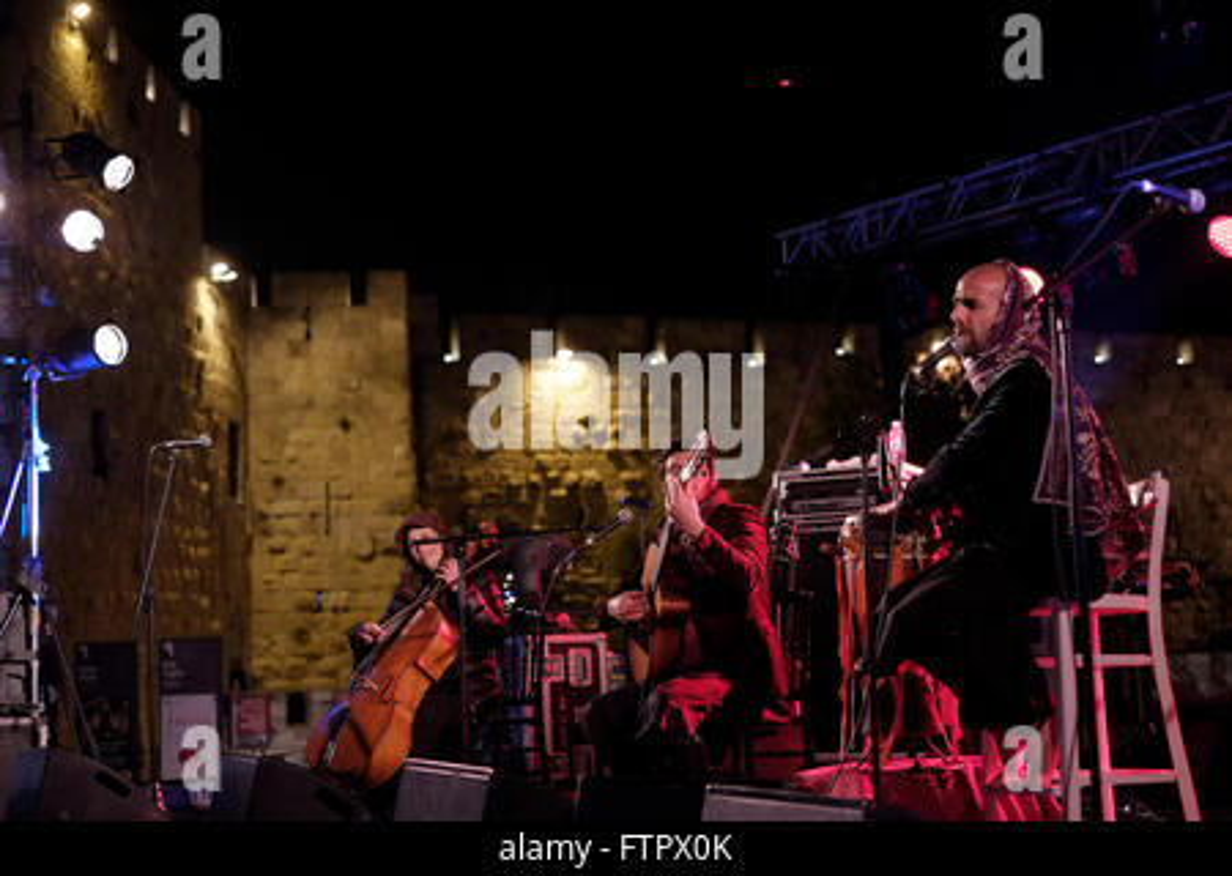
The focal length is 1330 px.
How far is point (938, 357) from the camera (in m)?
3.820
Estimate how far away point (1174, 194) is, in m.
3.468
